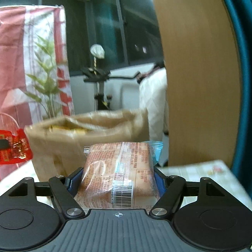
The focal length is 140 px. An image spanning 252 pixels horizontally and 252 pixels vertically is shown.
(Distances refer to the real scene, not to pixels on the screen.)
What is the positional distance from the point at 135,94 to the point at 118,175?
4.557 ft

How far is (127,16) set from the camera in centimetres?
140.6

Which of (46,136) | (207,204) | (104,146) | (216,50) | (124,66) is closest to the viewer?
(207,204)

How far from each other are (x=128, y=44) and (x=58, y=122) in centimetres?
143.3

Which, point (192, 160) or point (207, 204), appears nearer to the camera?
point (207, 204)

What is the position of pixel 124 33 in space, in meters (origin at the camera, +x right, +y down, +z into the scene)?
(0.002, -1.125, 1.498)

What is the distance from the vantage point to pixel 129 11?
1.35 metres

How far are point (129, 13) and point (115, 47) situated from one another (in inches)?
19.52

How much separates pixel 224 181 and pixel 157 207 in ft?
1.47

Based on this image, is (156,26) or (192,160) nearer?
(192,160)

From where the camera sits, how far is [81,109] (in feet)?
5.37

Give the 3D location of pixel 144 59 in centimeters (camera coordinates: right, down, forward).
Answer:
(20.5, -73.1, 146.5)

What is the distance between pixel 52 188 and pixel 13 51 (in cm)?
120.8

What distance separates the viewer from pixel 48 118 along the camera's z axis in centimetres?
105.7

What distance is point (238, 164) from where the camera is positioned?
1.406 feet

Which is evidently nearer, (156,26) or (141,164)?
(141,164)

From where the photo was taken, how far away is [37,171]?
33.6cm

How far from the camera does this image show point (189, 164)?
0.62 meters

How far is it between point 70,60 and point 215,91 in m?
1.69

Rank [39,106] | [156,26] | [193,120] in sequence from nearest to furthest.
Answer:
[193,120], [39,106], [156,26]

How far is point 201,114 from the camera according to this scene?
0.54m

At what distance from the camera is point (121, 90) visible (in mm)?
1521

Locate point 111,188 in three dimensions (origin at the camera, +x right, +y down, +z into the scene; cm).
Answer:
(-1.0, 4.6, 10.1)
